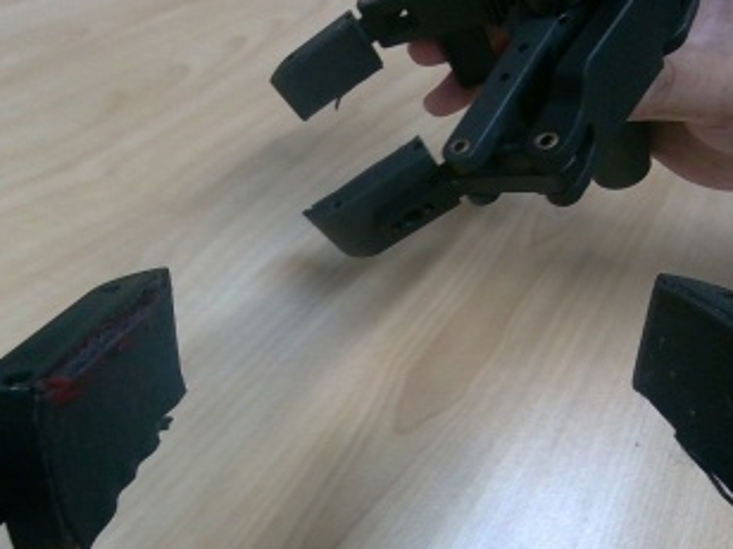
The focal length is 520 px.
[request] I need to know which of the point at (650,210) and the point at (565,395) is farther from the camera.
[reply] The point at (650,210).
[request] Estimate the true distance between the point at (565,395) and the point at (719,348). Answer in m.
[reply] 0.152 m.
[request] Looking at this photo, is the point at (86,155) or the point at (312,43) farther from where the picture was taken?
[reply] The point at (86,155).
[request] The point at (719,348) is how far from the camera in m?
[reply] 0.075 m.
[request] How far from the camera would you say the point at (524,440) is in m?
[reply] 0.202 m.
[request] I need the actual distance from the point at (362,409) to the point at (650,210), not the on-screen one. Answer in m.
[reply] 0.220 m.
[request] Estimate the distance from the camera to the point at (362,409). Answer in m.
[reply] 0.197 m.
